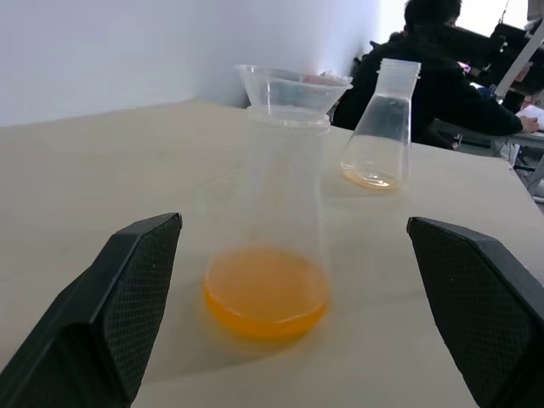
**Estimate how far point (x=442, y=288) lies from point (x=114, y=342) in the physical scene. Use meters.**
I get 0.074 metres.

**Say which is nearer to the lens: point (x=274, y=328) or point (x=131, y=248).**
Point (x=131, y=248) is nearer the lens.

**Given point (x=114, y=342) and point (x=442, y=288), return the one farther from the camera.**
Point (x=442, y=288) is further.

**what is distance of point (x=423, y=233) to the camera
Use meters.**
0.095 metres from the camera.

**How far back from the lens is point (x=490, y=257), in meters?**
Maybe 0.069 metres.

